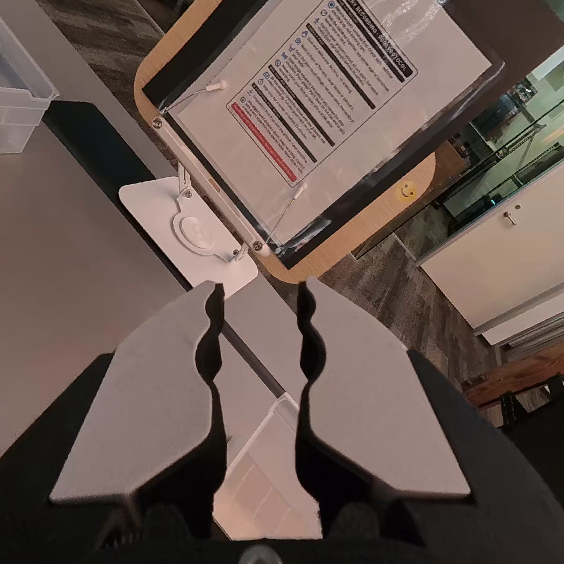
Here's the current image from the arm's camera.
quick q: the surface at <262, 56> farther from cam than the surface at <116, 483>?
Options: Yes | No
Yes

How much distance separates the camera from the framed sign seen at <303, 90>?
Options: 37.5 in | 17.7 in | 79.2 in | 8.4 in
17.7 in

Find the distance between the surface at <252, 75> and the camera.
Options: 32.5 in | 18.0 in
18.0 in

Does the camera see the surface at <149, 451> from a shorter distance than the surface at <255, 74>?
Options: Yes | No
Yes

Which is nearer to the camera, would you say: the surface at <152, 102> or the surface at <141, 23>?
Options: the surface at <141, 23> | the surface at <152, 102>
the surface at <152, 102>

